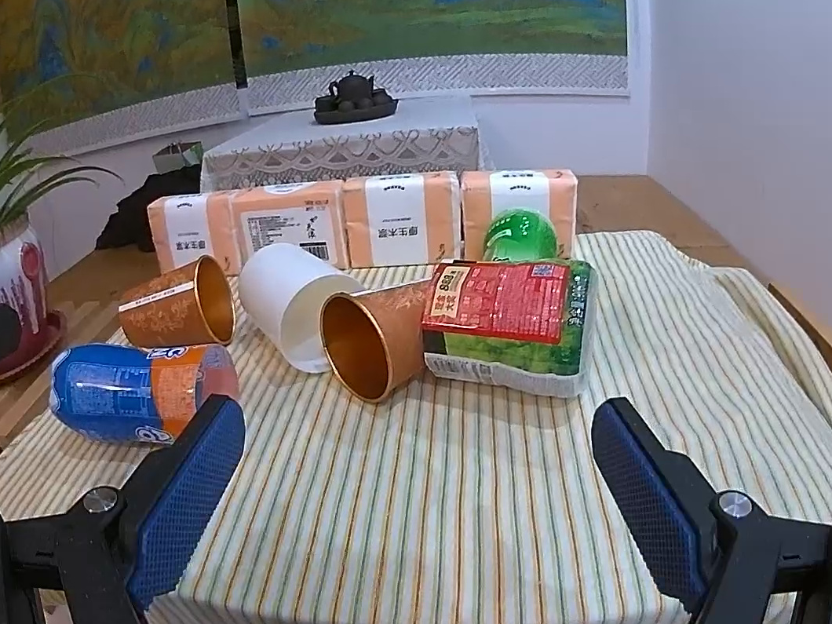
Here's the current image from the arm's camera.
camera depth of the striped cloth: 8.4 inches
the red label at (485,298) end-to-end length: 3.1 inches
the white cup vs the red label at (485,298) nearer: the red label
